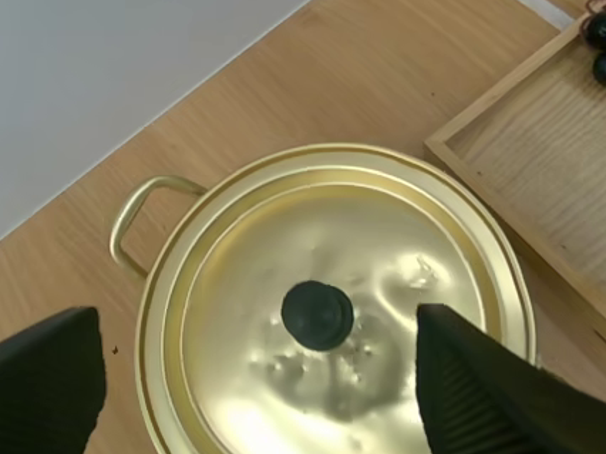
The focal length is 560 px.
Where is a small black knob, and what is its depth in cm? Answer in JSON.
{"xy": [317, 315], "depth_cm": 20.8}
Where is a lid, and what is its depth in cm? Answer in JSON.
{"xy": [305, 393], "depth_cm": 22.5}
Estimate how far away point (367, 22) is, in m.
0.381
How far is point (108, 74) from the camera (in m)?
0.330
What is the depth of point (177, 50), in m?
0.352
